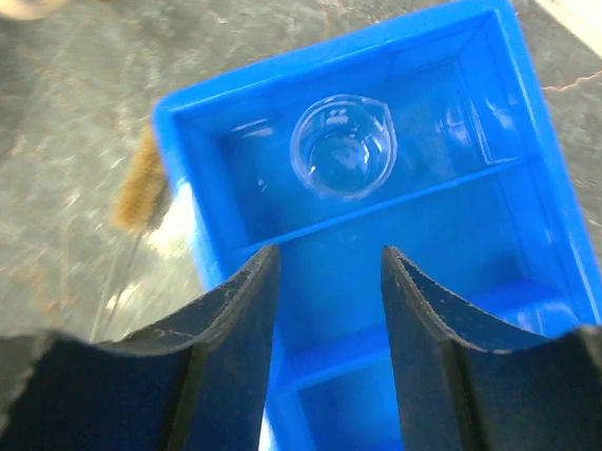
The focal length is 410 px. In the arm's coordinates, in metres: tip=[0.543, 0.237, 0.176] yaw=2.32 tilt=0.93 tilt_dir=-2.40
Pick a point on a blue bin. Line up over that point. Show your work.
Blue bin: at (548, 219)
Going straight down, the gripper lands at: (327, 241)
Error right in the picture ≈ 0.122 m
Error up in the picture ≈ 0.014 m
Picture right, in the arm's axes = (cos(yaw), sin(yaw)) = (cos(2.32), sin(2.32)) = (-0.681, 0.732)
Picture up, in the arm's axes = (-sin(yaw), cos(yaw)) = (-0.732, -0.681)
Move = error right × picture right + error up × picture up = 0.122 × (-0.681, 0.732) + 0.014 × (-0.732, -0.681) = (-0.093, 0.080) m
Target = tip + move = (0.543, 0.237) + (-0.093, 0.080) = (0.450, 0.317) m
Length of the move = √((-0.093)² + 0.080²) = 0.123 m
Already lined up (within 0.02 m)? 0.123 ≥ 0.02, so no
